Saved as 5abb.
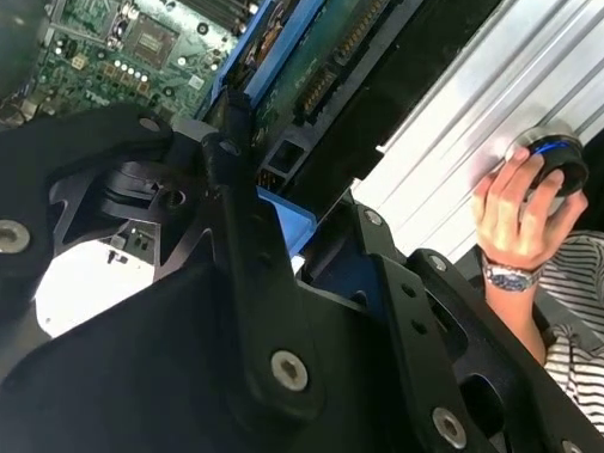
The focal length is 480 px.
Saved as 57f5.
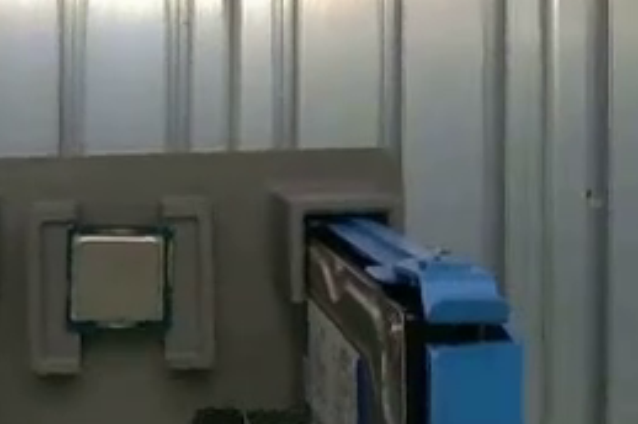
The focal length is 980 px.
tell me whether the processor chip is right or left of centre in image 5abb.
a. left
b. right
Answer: a
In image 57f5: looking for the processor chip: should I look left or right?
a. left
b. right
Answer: a
